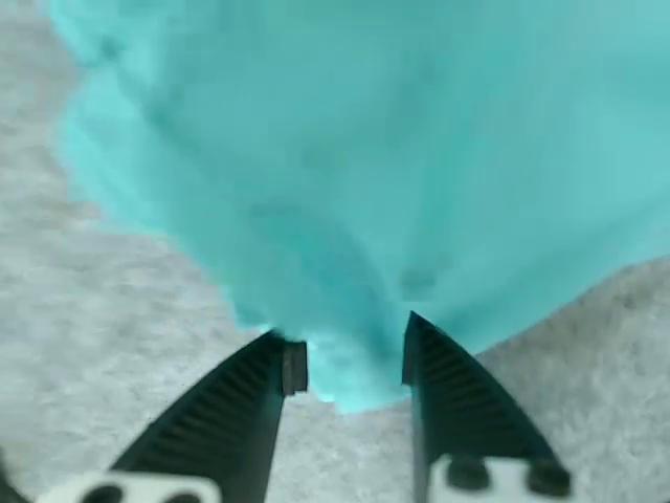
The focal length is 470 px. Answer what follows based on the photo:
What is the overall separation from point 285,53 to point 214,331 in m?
0.085

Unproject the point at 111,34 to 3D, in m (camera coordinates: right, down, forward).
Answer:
(-0.048, -0.048, 0.108)

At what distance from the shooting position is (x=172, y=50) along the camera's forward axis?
0.111 meters

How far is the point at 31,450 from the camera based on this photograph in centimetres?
18.3

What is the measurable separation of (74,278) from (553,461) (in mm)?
132

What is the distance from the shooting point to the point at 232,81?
11.7cm

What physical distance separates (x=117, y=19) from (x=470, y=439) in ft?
0.371

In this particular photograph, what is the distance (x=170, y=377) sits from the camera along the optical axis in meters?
0.160

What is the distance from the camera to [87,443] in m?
0.180

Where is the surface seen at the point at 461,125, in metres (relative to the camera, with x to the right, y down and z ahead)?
(0.036, -0.033, 0.128)

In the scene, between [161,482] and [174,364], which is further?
[174,364]

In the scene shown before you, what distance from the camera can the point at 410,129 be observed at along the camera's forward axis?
127mm

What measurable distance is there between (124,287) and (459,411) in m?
0.102

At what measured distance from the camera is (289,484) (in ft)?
0.649

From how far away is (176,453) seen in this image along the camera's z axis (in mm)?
84

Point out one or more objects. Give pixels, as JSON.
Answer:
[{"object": "teal shirt", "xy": [366, 157]}]

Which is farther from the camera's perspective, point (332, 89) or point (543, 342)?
point (543, 342)

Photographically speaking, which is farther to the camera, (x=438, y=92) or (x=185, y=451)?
(x=438, y=92)
